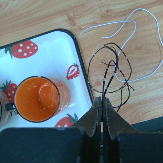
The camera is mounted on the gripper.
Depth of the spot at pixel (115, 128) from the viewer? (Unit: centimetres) It's about 7.1 centimetres away.
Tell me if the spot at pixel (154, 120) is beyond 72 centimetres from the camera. No.
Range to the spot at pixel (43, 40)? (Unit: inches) The depth is 14.8 inches.
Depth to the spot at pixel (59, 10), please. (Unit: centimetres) Its depth is about 37.7 centimetres.
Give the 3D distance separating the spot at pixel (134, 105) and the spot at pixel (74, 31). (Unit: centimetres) It's about 23.1 centimetres.
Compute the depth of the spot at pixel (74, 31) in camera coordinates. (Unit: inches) The spot at pixel (74, 31) sits about 14.5 inches away.
